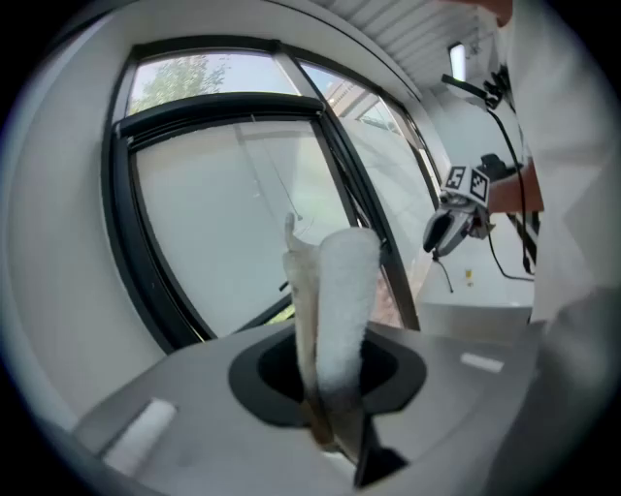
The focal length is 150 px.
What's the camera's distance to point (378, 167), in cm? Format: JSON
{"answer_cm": 93.0}
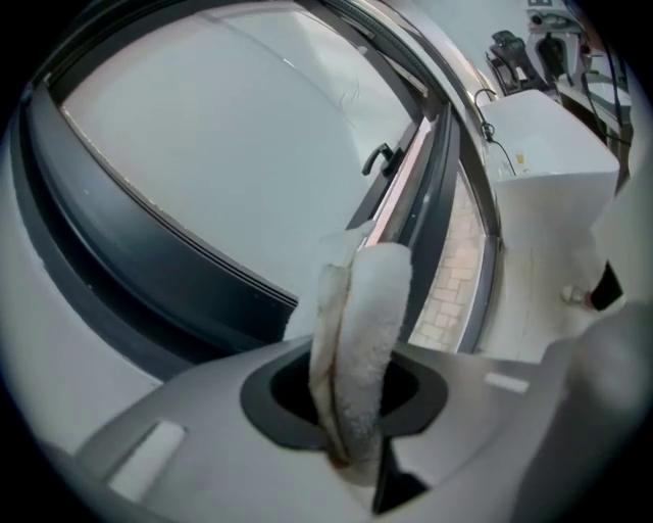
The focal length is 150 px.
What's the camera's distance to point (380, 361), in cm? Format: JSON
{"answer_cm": 7.1}
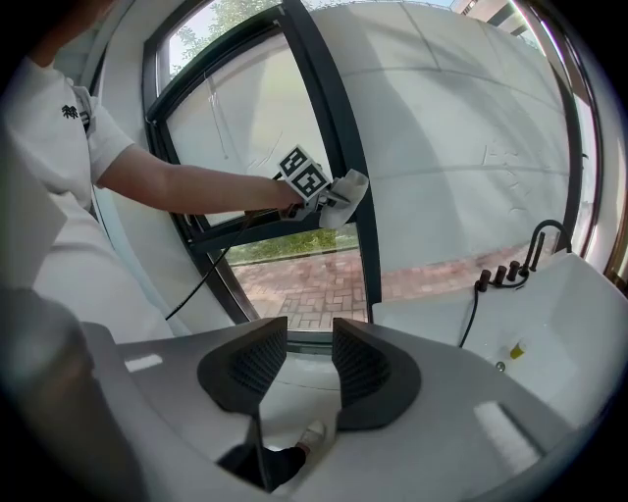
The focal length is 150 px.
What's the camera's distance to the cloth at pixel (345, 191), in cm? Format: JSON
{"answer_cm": 35.9}
